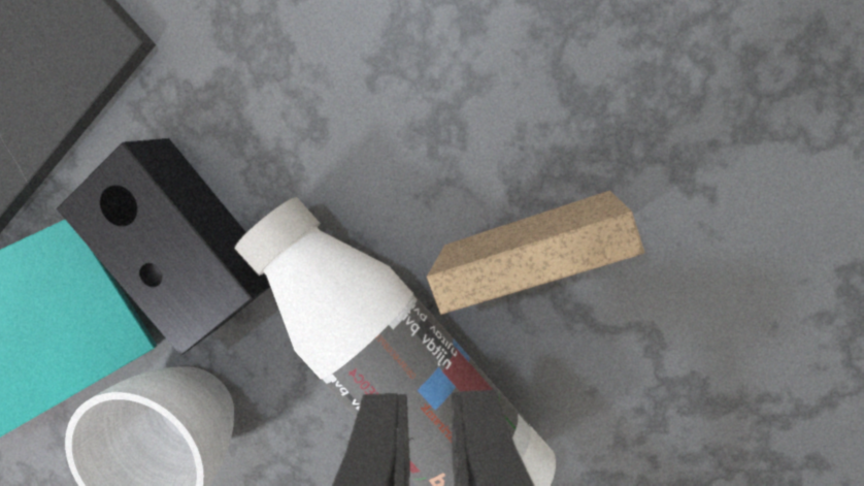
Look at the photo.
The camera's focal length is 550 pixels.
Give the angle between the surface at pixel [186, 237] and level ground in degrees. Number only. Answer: 0
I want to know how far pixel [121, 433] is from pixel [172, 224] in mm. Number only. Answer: 109
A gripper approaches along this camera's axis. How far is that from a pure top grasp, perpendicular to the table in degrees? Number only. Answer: 16
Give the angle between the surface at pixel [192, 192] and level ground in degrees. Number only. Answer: 90
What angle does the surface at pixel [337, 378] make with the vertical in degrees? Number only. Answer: 68
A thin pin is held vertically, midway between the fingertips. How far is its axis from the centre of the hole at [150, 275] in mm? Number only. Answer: 124
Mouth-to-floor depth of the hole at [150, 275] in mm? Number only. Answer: 4
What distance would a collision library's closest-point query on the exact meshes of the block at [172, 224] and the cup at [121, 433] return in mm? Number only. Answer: 13
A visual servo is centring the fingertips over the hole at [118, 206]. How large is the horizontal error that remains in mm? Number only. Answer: 139
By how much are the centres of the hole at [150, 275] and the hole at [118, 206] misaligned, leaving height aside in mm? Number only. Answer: 29
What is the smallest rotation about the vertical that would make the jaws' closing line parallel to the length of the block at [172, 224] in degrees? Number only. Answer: 53
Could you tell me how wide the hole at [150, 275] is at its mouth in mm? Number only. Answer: 10
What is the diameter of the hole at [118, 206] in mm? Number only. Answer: 16
